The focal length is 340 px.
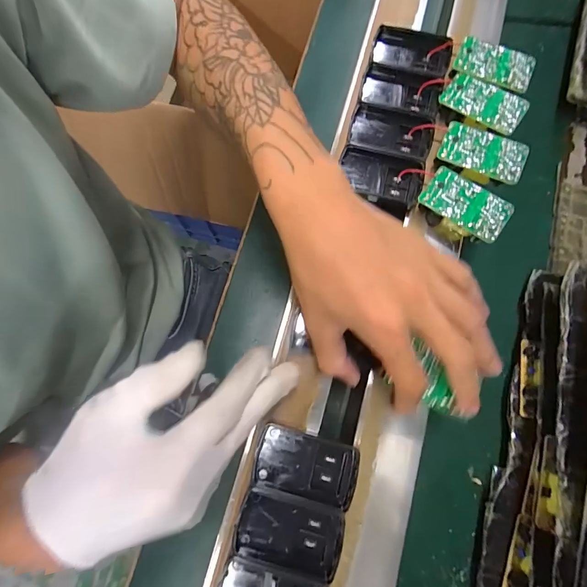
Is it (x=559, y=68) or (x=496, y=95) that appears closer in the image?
(x=496, y=95)

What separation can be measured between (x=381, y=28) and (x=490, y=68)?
0.335 ft

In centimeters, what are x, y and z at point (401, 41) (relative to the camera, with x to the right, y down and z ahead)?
(10.0, -23.4, 31.6)

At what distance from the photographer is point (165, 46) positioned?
0.789 ft

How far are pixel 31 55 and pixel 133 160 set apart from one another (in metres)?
0.308

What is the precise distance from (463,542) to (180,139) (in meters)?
0.521

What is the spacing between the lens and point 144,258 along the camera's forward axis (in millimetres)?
383

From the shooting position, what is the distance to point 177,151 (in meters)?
0.461

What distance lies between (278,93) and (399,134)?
0.128 m

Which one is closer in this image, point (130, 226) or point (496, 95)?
point (496, 95)

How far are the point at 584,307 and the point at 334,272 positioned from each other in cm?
19.5

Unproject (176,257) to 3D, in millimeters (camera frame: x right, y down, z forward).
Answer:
(-151, -47, 437)

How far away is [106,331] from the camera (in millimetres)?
311

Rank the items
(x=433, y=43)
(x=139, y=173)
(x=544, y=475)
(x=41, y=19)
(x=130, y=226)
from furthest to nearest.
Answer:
(x=139, y=173) > (x=130, y=226) > (x=433, y=43) > (x=544, y=475) > (x=41, y=19)

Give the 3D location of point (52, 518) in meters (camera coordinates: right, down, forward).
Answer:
(-0.123, 0.114, 0.173)

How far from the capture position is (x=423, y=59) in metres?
0.316

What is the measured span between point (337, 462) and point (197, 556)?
0.149m

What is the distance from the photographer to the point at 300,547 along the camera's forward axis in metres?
0.230

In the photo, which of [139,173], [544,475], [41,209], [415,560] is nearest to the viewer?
[41,209]

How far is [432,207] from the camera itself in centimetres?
26.0

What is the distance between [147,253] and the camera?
0.384m

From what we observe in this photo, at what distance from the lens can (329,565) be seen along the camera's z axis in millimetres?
222
